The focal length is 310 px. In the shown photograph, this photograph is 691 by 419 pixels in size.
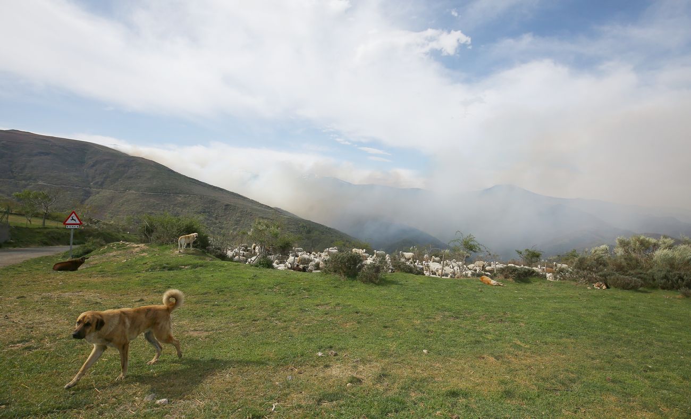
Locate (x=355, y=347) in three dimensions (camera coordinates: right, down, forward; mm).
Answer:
(228, 3199, 7082)

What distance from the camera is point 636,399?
531cm

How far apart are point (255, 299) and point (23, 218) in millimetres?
52662

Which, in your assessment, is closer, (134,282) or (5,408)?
(5,408)

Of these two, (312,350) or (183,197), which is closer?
(312,350)

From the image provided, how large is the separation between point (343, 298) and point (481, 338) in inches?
215

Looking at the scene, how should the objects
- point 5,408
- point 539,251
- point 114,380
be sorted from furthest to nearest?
1. point 539,251
2. point 114,380
3. point 5,408

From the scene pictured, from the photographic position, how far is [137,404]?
4.37 meters

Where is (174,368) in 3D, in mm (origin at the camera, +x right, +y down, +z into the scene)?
(-3083, 2862, 5508)

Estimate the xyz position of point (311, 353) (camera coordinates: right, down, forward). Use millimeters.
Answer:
(-739, 3109, 6578)

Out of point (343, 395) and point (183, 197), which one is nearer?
point (343, 395)

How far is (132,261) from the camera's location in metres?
17.2

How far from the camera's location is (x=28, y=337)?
6.36 m

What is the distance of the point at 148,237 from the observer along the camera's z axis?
87.7 feet

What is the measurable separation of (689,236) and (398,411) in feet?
109

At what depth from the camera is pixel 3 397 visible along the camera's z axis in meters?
4.27

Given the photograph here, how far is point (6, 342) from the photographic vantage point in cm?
606

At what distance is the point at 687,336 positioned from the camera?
9125 mm

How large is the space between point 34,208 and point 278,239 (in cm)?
4023

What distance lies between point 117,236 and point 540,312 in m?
47.8

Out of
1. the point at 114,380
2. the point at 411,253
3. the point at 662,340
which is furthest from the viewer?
the point at 411,253

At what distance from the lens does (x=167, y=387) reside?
485 centimetres

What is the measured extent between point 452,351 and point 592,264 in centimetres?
1781
